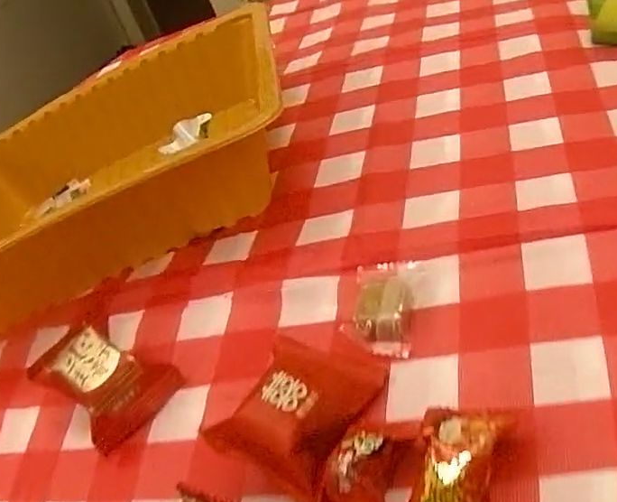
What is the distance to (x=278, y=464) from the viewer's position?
8.73 inches

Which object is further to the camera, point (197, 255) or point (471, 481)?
point (197, 255)

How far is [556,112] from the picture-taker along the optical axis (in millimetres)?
351

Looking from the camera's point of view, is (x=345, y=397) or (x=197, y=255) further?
(x=197, y=255)

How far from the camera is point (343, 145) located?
402 millimetres

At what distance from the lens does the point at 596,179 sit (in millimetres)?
296

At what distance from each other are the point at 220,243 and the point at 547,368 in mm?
200

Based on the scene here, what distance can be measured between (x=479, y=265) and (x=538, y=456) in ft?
0.318

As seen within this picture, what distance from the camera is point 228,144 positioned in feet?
1.100

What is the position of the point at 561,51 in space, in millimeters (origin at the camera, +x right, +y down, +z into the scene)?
(156, -134, 404)

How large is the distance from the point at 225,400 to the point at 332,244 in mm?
92

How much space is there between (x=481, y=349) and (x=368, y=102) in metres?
0.231

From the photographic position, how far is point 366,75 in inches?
18.33

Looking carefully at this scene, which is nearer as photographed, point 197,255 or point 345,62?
point 197,255

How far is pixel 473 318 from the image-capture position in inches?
10.27

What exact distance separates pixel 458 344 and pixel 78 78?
298.9 cm

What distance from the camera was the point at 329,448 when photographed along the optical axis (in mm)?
231

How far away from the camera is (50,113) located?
50.3cm

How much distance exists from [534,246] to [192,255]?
0.188 m

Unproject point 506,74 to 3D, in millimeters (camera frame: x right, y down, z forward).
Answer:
(119, -113, 401)

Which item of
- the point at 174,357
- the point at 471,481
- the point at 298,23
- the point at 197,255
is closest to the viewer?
the point at 471,481

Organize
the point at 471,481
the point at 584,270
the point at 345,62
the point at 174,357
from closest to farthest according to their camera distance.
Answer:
the point at 471,481 → the point at 584,270 → the point at 174,357 → the point at 345,62

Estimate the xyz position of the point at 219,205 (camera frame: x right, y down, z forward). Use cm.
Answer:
(-4.9, -2.5, 36.7)
